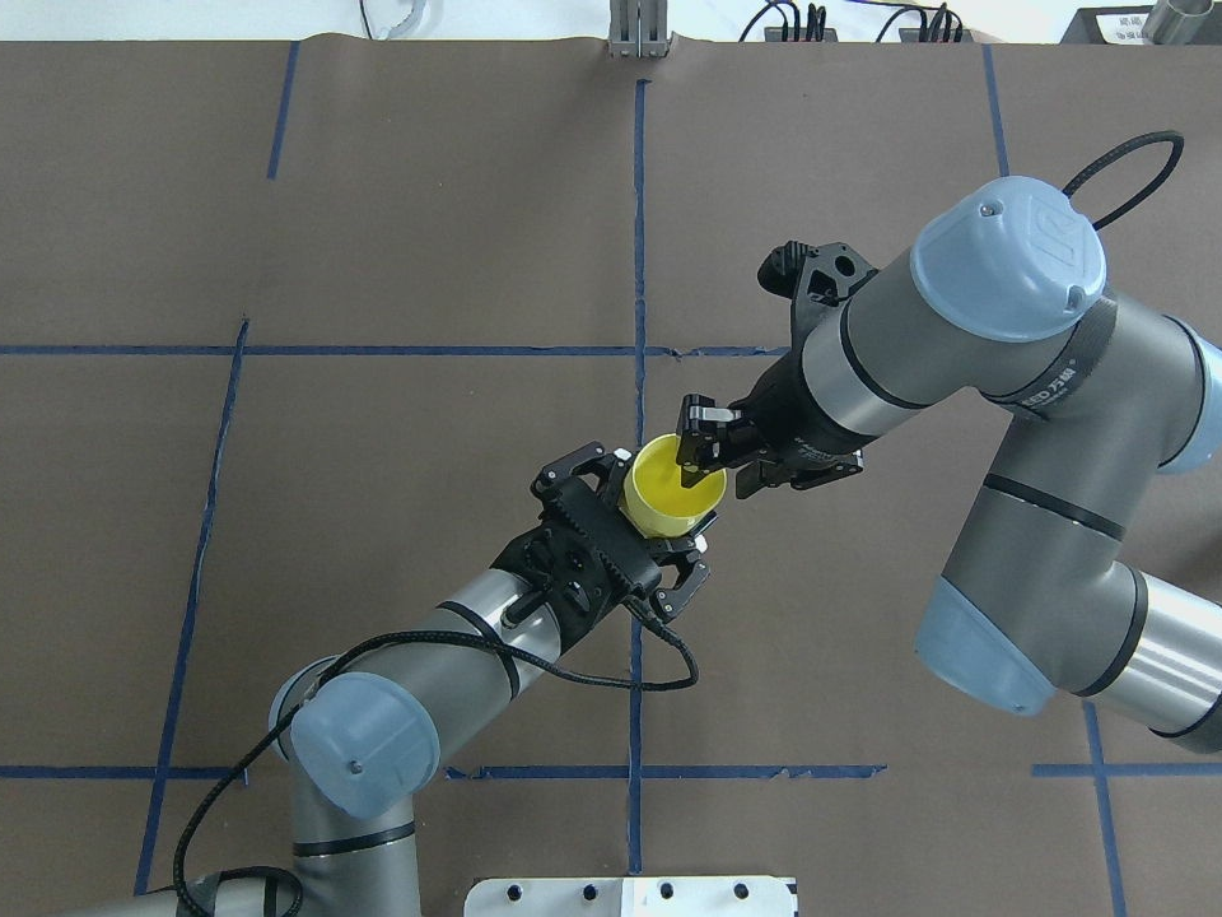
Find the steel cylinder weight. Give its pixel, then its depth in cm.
(1169, 22), 107.6 cm
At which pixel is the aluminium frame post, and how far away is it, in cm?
(638, 28), 99.2 cm
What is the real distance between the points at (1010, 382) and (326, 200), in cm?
78.0
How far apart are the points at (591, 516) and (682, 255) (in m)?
0.484
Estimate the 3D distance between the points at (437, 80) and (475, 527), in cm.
53.9
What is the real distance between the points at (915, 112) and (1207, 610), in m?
0.724
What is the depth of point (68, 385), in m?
0.878
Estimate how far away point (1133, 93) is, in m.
1.022
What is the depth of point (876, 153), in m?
0.984
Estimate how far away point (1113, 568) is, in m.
0.461
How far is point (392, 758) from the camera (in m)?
0.474
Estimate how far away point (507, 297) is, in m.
0.925
